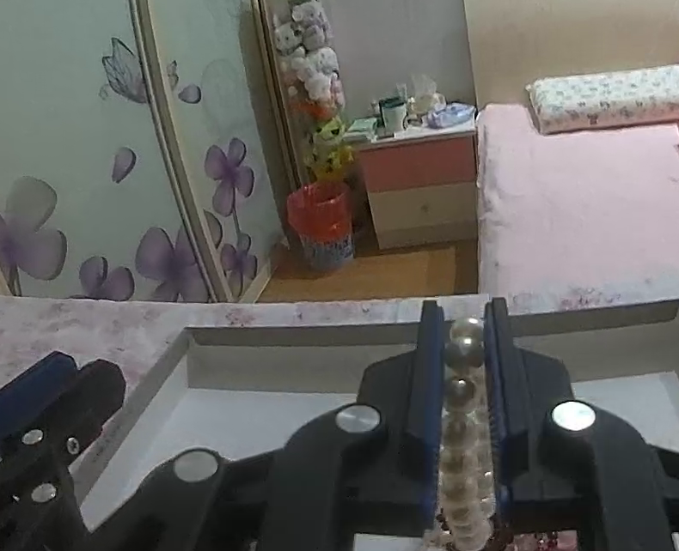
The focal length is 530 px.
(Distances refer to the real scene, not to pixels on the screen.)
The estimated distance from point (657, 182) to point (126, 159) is 1.45 meters.
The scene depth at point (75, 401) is 0.15 meters.
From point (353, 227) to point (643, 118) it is 1.26 meters.
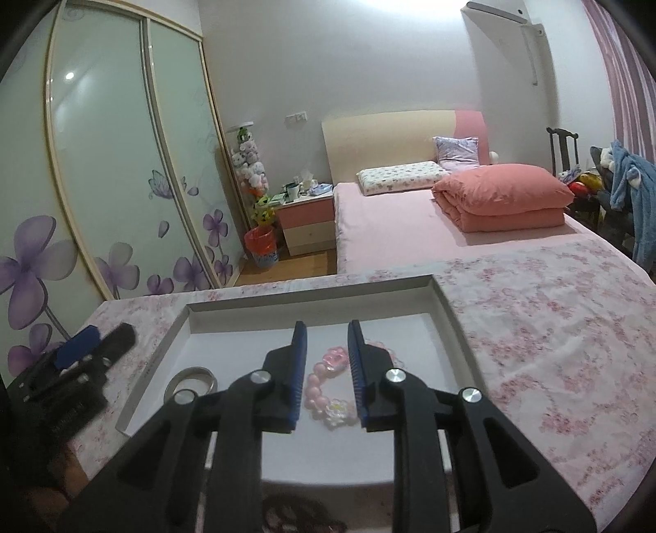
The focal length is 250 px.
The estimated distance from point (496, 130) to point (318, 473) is 2.74 meters.
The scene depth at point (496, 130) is 1.76 meters.
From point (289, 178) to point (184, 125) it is 1.04 meters.
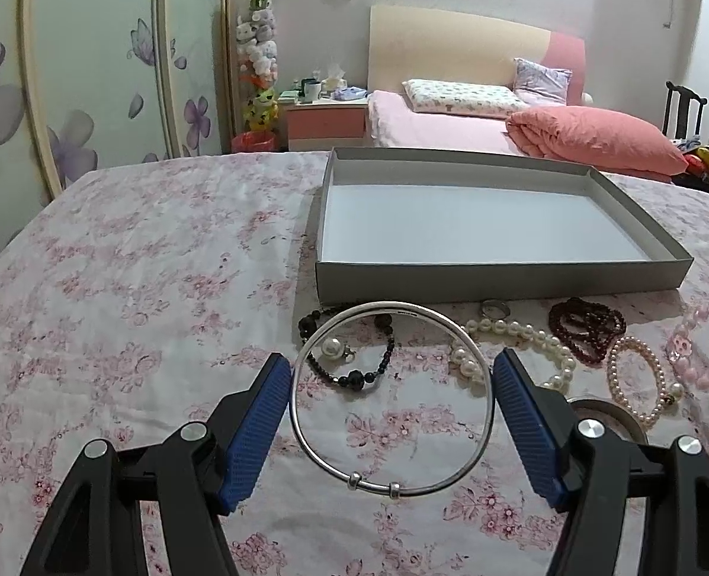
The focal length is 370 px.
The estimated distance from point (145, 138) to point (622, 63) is 3.09 meters.
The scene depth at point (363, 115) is 1.86 meters.
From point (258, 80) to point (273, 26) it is 0.34 meters.
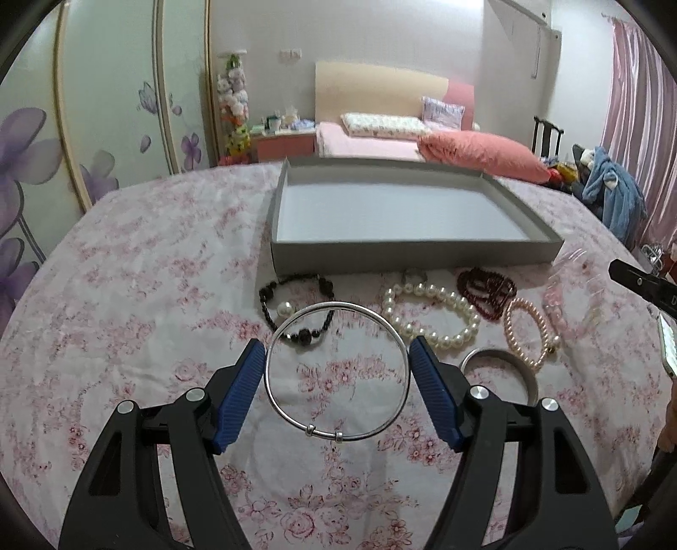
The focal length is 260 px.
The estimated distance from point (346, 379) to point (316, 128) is 2.09 meters.
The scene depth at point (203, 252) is 0.24 meters.
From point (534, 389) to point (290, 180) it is 0.37 meters.
